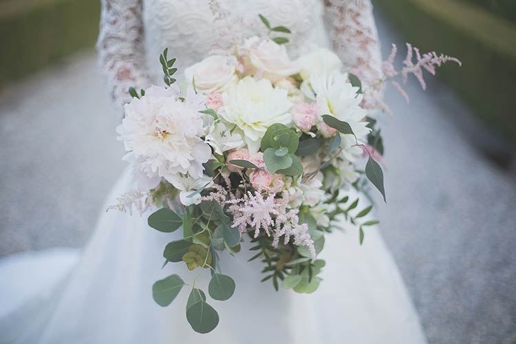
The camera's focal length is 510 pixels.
**Question:** distance the leafy greenery sprig at pixel (275, 30) and the pink astilbe sprig at pixel (270, 219)
Report lengths in centimeters. No need to be exact. Return JSON.
**Answer:** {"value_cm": 29}

**Question:** Would you mind estimating how wide the bridal bouquet is? Report lengths in centimeters. No need to be exact. Return JSON.
**Answer:** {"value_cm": 35}

**Question:** How far is the eucalyptus leaf at pixel (375, 175) away from the bridal bouquet at pixel (254, 162)? Report lengths in centimeters. No need to be exact. Return JSON.
**Answer:** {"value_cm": 16}

**Question:** Can you estimate how wide the pink astilbe sprig at pixel (270, 219) actually is? Report lengths in centimeters. No need to be exact. Return JSON.
**Answer:** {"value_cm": 6}

**Question:** For this photo, is the bridal bouquet or the leafy greenery sprig at pixel (275, 30) closer to the camera? Return JSON.
**Answer:** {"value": "bridal bouquet"}

